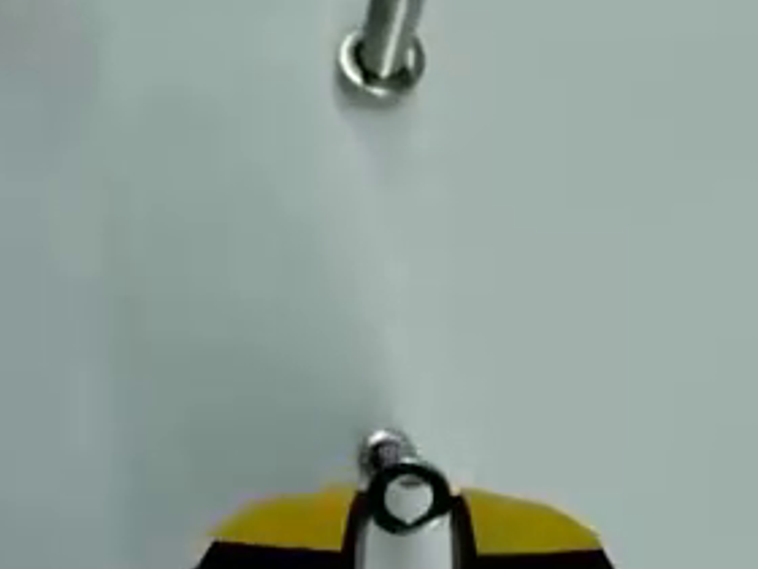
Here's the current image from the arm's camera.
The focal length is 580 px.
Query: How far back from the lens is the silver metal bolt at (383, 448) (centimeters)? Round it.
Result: approx. 20 cm
